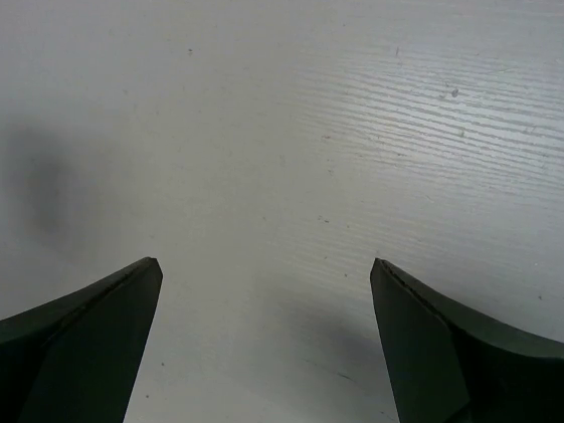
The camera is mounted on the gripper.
is the camera less than 73 centimeters away from point (109, 163)
Yes or no?
yes
is the camera less than 50 centimeters away from point (456, 10)
Yes or no?
yes
is the camera less than 10 centimeters away from point (62, 344)
Yes or no?
yes
is the camera less than 17 centimeters away from point (309, 146)
Yes or no?
no
is the camera less than 60 centimeters away from point (107, 182)
Yes or no?
yes
is the camera less than 60 centimeters away from point (226, 146)
Yes or no?
yes
